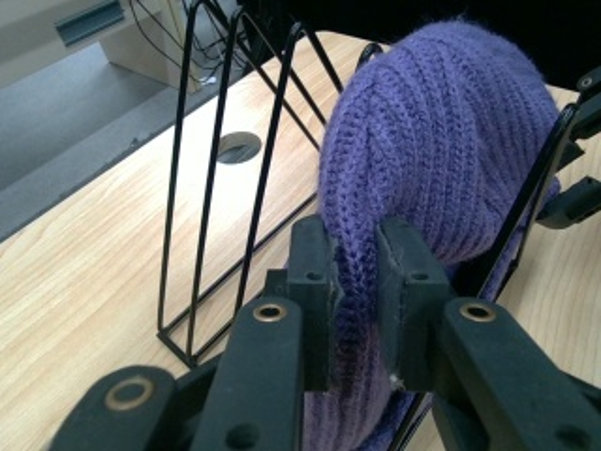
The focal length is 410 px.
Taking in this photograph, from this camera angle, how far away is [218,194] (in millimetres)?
353

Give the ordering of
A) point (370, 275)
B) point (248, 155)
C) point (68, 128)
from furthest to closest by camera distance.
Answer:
point (68, 128) → point (248, 155) → point (370, 275)

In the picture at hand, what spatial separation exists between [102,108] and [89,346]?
1.51 m

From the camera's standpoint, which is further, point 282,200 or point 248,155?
point 248,155

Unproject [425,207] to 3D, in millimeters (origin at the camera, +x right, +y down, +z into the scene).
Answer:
(38, -5, 123)

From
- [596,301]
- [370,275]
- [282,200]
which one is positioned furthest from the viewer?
[282,200]

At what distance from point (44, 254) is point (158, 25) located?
4.213 ft

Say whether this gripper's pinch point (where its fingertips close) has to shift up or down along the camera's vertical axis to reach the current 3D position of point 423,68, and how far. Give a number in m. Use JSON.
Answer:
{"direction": "up", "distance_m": 0.054}

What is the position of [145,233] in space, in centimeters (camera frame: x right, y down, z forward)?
(-12.5, 0.7, 33.1)

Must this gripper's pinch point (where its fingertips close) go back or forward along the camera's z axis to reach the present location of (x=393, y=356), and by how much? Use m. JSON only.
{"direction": "back", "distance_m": 0.031}

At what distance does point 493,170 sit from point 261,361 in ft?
0.39

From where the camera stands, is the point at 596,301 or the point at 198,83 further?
the point at 198,83

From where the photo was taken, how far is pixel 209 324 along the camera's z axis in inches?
10.70

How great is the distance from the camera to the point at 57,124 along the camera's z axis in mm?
1509

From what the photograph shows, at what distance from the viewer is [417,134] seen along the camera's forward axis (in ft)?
0.38

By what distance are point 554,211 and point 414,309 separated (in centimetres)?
19.8

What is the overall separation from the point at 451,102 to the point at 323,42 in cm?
45.0

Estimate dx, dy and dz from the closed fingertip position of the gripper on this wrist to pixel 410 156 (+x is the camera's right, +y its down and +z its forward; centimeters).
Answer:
(1.9, -2.7, 0.1)

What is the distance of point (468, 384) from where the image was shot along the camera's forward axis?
60mm

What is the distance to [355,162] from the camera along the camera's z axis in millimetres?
105

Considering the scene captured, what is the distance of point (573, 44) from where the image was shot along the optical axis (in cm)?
106.9

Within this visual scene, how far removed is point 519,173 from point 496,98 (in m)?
0.03

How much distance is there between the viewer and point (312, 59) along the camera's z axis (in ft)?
1.62

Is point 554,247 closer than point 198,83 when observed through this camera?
Yes

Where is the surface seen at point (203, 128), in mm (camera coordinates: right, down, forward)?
(-99, -99, 420)

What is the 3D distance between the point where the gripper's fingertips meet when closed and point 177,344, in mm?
188

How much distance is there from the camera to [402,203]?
0.387ft
